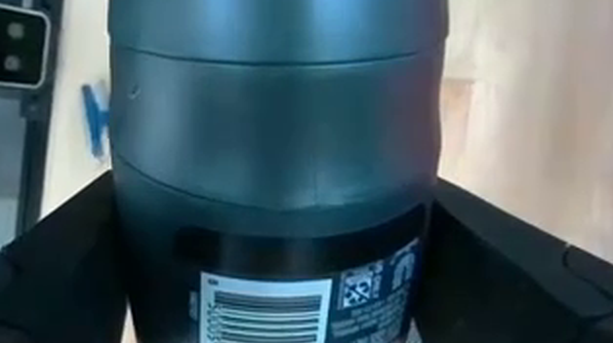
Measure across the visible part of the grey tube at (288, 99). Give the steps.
Actual size ≈ 4.1 cm
Edge pixels: (112, 99), (438, 99)
Apparent size = 438 − 112 = 326 px
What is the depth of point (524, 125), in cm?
23.5
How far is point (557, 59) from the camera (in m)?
0.230
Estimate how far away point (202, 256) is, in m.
0.077
